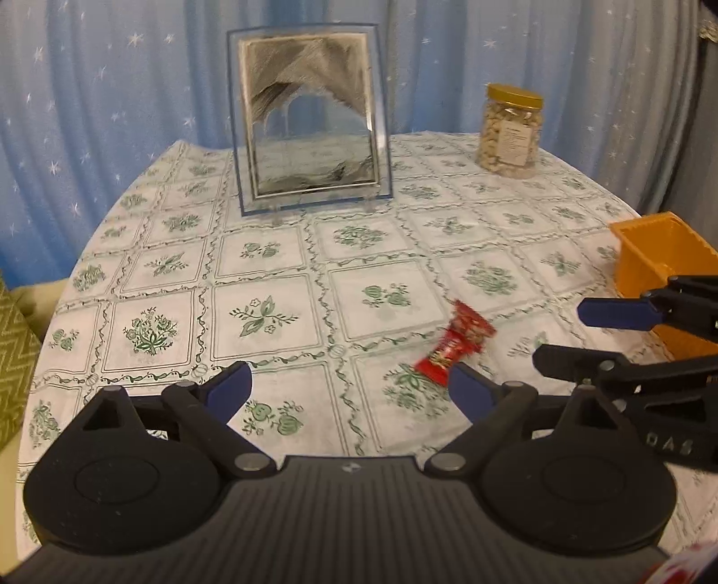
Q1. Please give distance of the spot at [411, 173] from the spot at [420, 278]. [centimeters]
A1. 22.9 cm

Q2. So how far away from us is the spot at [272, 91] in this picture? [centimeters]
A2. About 30.8 cm from the camera.

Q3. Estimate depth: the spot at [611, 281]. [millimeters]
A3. It's about 283 mm away.

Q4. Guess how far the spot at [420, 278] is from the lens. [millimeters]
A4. Its depth is about 288 mm.

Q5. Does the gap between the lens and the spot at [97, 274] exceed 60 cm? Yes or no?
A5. No

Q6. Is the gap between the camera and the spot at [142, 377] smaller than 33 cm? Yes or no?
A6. Yes

